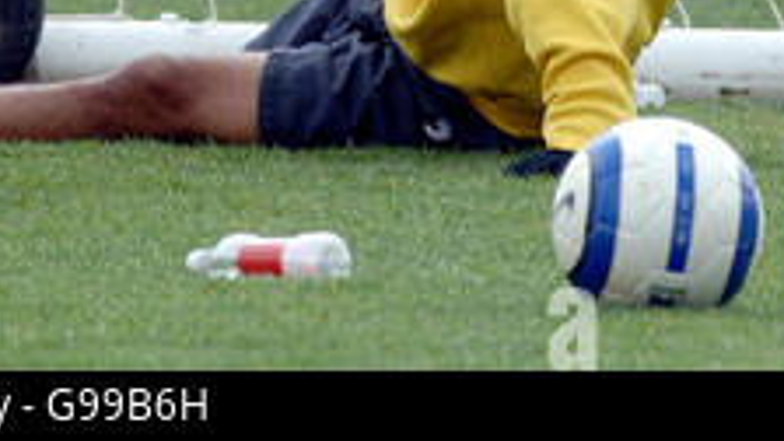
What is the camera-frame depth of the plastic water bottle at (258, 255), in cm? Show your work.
Edges: (187, 255), (351, 255)
Real size parallel to the image plane ≈ 23.9 cm
Apparent size = 351 - 187 = 164 px
Focal length ≈ 6360 px
Distance = focal length * real size / apparent size = 6360 * 23.9 / 164 = 926.9 cm
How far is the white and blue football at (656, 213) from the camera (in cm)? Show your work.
Edges: (550, 213), (764, 212)
Real size parallel to the image plane ≈ 29.9 cm
Apparent size = sqrt((764 - 550)^2 + (213 - 212)^2) = 214 px
Distance = focal length * real size / apparent size = 6360 * 29.9 / 214 = 888.6 cm
